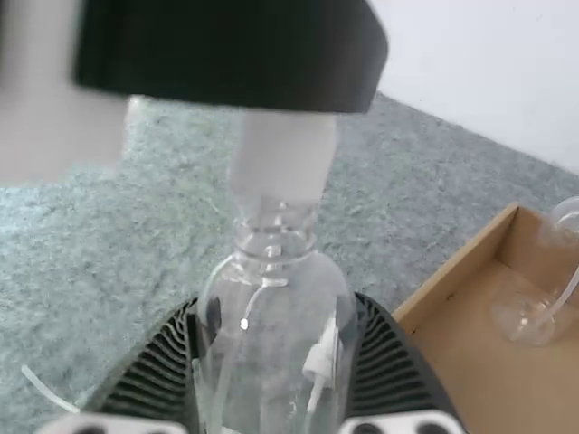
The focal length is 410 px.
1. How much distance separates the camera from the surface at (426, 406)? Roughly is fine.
Relative to the camera, the surface at (426, 406) sits at a depth of 0.08 m.
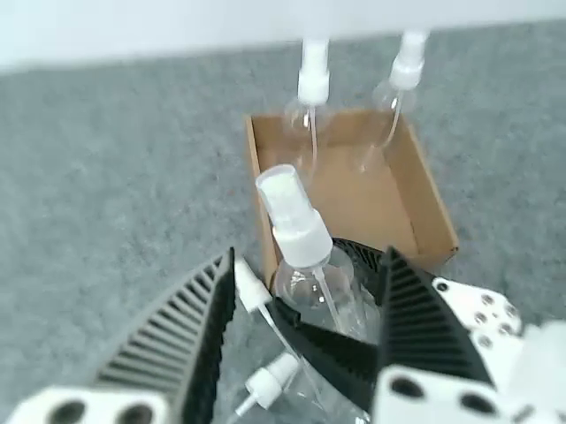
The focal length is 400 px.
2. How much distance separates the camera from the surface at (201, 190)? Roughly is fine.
Relative to the camera, the surface at (201, 190) sits at a depth of 0.41 m.
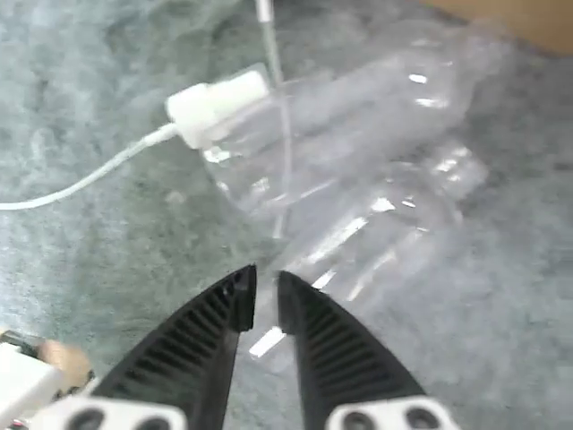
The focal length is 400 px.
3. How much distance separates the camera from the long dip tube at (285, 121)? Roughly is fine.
Relative to the camera, the long dip tube at (285, 121) sits at a depth of 0.18 m.
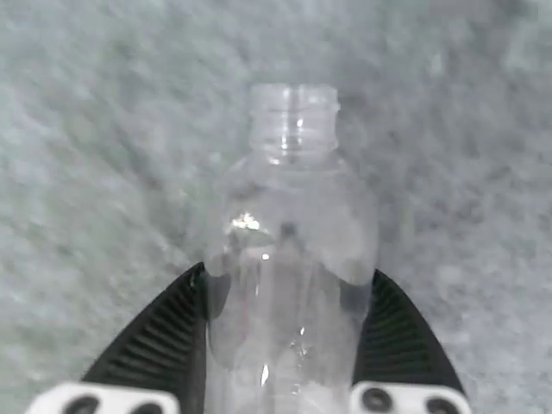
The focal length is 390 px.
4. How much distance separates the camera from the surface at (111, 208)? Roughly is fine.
Relative to the camera, the surface at (111, 208) sits at a depth of 0.12 m.
